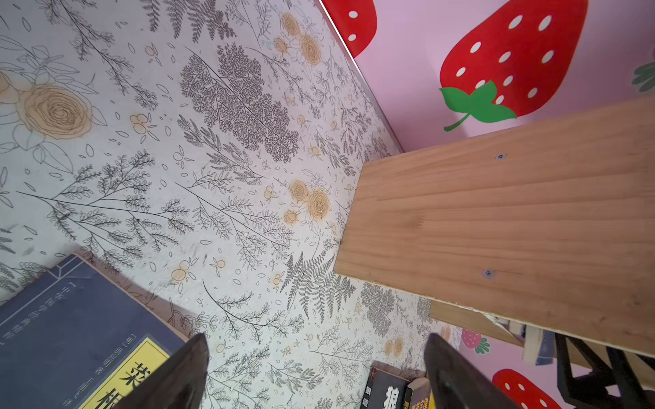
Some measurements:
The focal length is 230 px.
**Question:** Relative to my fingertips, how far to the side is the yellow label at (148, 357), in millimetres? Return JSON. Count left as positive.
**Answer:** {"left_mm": 154}

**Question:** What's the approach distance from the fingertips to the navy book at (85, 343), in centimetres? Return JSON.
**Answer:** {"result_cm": 5.8}

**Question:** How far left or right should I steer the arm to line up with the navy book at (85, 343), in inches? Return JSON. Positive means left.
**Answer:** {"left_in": 7.5}

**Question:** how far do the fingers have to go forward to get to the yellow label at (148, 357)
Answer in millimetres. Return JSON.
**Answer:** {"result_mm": 67}

